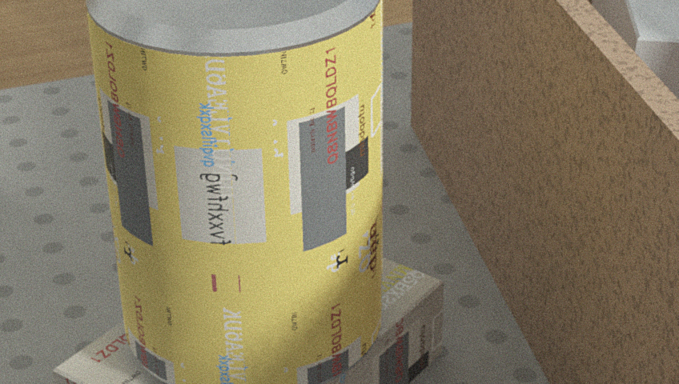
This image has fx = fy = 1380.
Find the distance between the spot at x=172, y=159 and the camera.

33.2 cm

depth of the spot at x=358, y=214

35.5 cm

The spot at x=274, y=1 to the spot at x=385, y=252, how far?

17.4 cm

Which is farther from the spot the photo was taken from, the spot at x=385, y=252 or the spot at x=306, y=138?

the spot at x=385, y=252

Checking: how far is the spot at x=298, y=127 from the spot at x=327, y=282?

4.8 cm

Could you estimate how far the spot at x=327, y=282 is from the camera?

35.6 cm

What's the spatial distance between the spot at x=172, y=159 and the spot at x=358, y=214?

5.3 cm

How far away does the spot at x=298, y=127 sit from the point where this was shot?

32.8 cm

